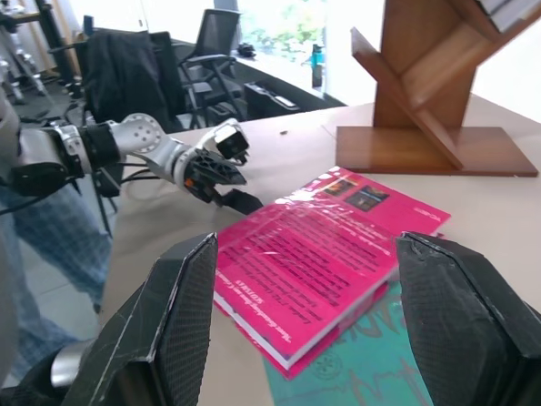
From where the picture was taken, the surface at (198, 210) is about 517 millimetres away.
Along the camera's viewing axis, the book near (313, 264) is 329 millimetres out.
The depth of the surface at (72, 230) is 910 millimetres.
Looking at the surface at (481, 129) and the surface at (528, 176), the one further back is the surface at (481, 129).
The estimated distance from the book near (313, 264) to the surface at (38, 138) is 349 millimetres.
